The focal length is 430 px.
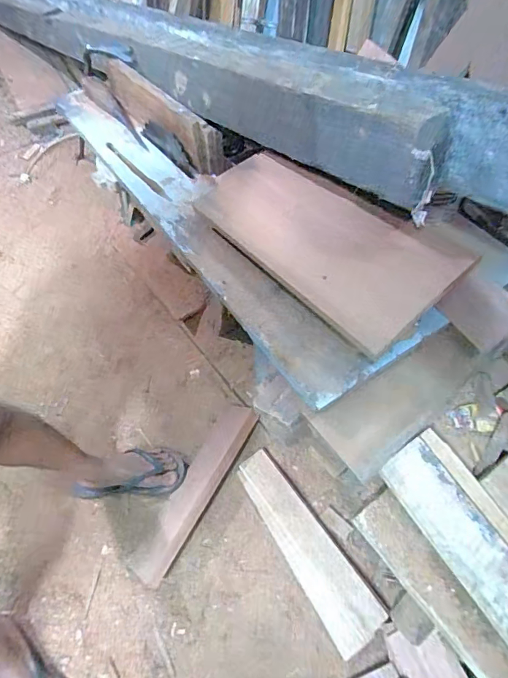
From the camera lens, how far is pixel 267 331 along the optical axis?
700 millimetres

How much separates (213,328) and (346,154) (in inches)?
27.26

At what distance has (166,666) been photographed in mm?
906

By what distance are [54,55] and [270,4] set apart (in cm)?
120.4

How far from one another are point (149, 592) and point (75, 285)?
959 millimetres

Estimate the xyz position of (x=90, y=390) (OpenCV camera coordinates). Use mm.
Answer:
(-477, 151, 1254)

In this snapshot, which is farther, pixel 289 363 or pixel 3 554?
pixel 3 554

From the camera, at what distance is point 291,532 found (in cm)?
101.0

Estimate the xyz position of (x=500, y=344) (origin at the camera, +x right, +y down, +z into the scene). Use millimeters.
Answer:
(416, 10, 725)

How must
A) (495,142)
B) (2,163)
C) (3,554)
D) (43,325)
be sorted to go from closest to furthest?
(495,142), (3,554), (43,325), (2,163)

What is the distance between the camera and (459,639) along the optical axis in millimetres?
618

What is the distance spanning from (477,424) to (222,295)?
474 mm

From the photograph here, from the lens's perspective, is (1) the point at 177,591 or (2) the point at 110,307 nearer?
(1) the point at 177,591

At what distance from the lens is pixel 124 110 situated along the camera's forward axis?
1.05 meters

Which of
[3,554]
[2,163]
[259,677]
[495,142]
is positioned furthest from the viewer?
[2,163]

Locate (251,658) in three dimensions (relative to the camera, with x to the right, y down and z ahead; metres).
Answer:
(-0.006, 0.683, 0.921)

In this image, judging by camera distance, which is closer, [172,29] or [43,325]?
[172,29]

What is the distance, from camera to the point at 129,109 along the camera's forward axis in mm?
1030

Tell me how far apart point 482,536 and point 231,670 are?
638mm

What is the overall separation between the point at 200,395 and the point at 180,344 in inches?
6.40

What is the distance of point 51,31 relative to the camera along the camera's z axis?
1.53 meters

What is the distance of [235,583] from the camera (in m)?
0.98

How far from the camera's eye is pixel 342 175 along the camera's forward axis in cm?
66.3
